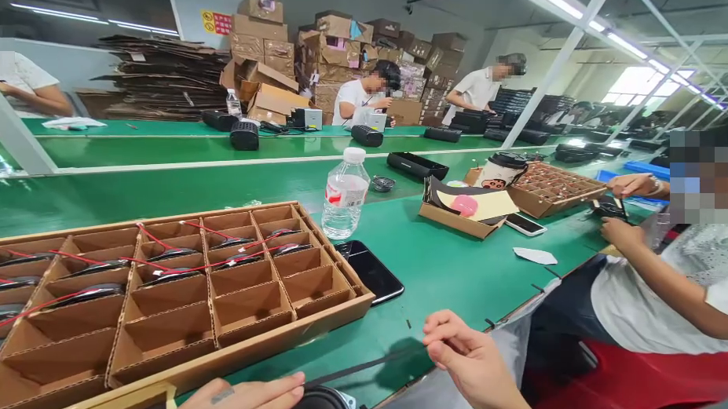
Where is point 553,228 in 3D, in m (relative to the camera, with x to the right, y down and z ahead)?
(0.505, 0.086, 0.665)

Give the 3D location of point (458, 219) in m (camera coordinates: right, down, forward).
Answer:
(0.205, 0.044, 0.536)

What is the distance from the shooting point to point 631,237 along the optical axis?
577 millimetres

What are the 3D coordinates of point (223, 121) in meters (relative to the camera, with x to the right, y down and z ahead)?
(-0.635, -0.498, 1.086)

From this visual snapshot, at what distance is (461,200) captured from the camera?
593 mm

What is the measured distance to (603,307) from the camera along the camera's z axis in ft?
2.093

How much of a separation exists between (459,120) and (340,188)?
195.0 cm

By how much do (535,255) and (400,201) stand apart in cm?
32.8

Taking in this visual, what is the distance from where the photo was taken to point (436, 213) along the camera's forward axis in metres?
0.557

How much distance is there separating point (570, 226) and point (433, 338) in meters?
0.697

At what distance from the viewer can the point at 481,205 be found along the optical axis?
0.594 metres

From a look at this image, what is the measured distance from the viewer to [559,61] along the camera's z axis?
1.255m

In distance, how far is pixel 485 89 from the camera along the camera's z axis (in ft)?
6.990

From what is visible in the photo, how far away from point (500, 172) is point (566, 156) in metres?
1.320

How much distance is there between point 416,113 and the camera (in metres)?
4.405

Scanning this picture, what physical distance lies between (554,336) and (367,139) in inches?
44.90

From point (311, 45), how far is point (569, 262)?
407.5 cm

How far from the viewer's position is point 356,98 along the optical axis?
70.59 inches
